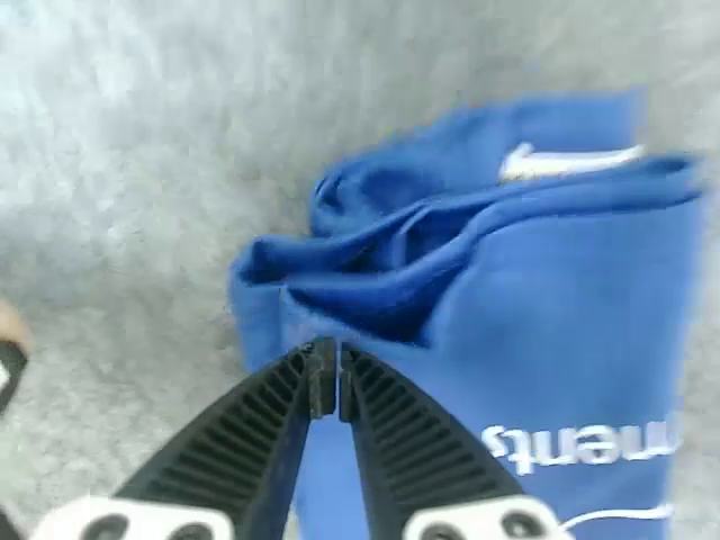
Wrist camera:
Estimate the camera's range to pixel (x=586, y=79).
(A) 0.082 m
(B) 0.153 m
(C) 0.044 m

B

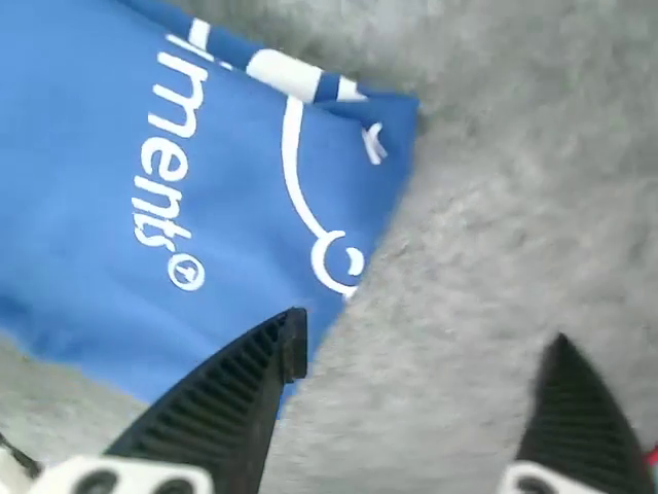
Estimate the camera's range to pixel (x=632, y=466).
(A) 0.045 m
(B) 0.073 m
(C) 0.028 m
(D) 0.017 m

B

